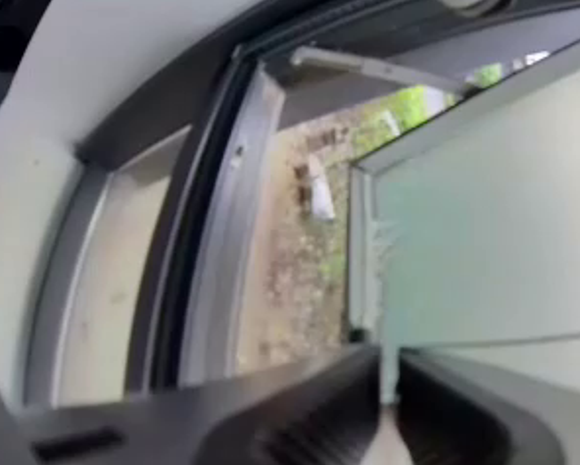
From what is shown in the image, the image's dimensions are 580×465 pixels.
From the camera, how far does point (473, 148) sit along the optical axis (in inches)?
16.08

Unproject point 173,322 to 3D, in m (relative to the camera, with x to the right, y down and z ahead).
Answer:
(-0.112, 0.084, 0.284)

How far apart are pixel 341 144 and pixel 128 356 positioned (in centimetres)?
211.5

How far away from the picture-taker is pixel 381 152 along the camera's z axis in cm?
54.7

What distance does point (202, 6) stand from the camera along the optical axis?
41.6cm

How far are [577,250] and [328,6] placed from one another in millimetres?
447

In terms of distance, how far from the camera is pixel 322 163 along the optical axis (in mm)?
2123

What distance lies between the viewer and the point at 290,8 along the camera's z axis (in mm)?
359

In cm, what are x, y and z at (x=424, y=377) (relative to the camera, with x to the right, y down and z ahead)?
(4.1, 4.9, 8.5)

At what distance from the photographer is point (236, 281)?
1.256 ft

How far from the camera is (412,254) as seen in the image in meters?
0.462

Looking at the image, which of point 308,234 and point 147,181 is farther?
point 308,234

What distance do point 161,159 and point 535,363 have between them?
903 millimetres

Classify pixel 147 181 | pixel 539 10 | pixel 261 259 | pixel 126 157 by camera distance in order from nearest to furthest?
pixel 539 10, pixel 126 157, pixel 147 181, pixel 261 259

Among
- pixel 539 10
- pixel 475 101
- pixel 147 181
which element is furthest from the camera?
pixel 147 181

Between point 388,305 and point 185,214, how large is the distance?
13.55 inches

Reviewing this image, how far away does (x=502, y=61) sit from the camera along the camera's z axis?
344 mm

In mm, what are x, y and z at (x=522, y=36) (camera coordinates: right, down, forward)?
(329, -301, 292)

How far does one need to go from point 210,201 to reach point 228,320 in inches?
5.66

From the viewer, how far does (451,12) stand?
0.950ft

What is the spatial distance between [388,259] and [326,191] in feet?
5.211

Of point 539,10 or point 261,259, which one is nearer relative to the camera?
point 539,10

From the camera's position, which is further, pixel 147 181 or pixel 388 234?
pixel 147 181
